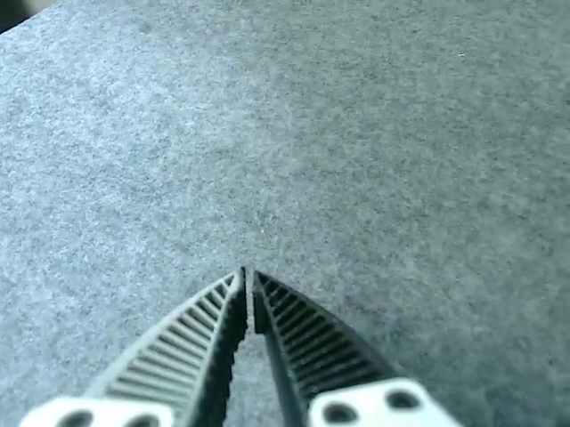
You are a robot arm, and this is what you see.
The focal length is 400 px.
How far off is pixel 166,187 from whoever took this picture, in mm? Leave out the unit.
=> 228
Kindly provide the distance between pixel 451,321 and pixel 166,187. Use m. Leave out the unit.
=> 0.163
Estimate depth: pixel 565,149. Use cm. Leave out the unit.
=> 21.8
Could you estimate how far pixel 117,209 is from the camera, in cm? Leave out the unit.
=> 22.4
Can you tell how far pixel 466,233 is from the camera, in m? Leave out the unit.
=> 0.201
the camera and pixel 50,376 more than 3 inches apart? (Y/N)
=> Y
